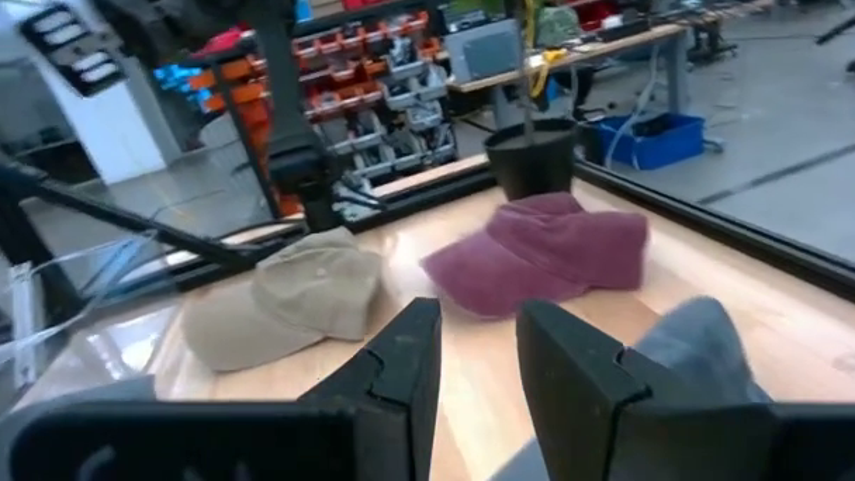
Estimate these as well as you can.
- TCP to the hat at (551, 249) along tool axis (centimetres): 27.7
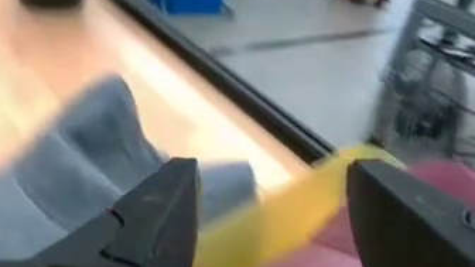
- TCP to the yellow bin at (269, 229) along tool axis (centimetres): 12.6
